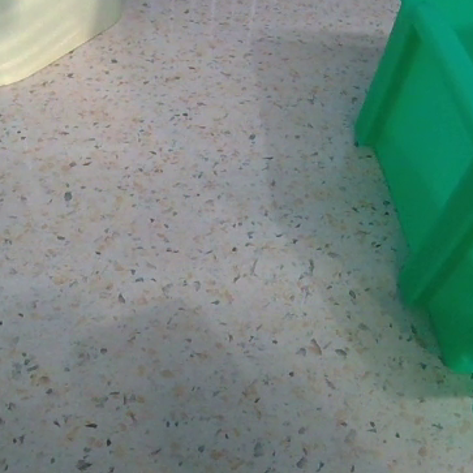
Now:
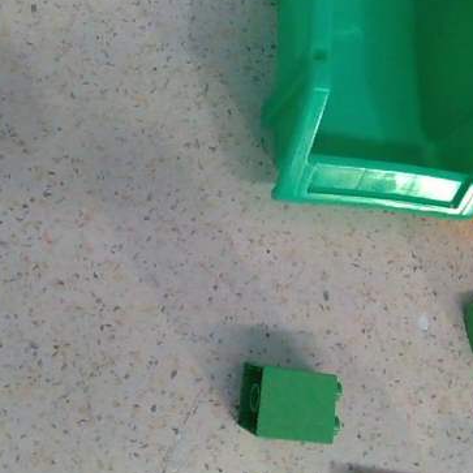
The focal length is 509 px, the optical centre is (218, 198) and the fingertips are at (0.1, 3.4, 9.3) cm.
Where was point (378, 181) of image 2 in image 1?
out of view
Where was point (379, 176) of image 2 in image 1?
out of view
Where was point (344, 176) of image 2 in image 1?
out of view
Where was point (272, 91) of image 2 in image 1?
[411, 254]
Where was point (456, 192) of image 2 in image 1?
out of view
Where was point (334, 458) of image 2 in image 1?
out of view
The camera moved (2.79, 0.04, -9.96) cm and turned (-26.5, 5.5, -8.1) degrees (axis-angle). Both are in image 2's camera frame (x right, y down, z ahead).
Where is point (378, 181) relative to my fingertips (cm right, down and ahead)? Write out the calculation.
In image 1: out of view, so can't triangulate
Estimated depth ≈ 26.9 cm
Right of the camera = (x - centre x) * depth / focal length = (378 - 218) * 26.9 / 509 = 8.5 cm
Down from the camera = (y - centre y) * depth / focal length = (181 - 198) * 26.9 / 509 = -0.9 cm
From the fingertips = (right, down, depth) - fingertips = (8.5, -0.9, 26.9) - (0.1, 3.4, 9.3) = (8.4, -4.3, 17.6) cm
Between the fingers? no
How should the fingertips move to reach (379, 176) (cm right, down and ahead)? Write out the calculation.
In image 1: out of view, so can't triangulate
Estimated depth ≈ 26.6 cm
Right of the camera = (x - centre x) * depth / focal length = (379 - 218) * 26.6 / 509 = 8.4 cm
Down from the camera = (y - centre y) * depth / focal length = (176 - 198) * 26.6 / 509 = -1.1 cm
From the fingertips = (right, down, depth) - fingertips = (8.4, -1.1, 26.6) - (0.1, 3.4, 9.3) = (8.3, -4.5, 17.3) cm
Between the fingers? no
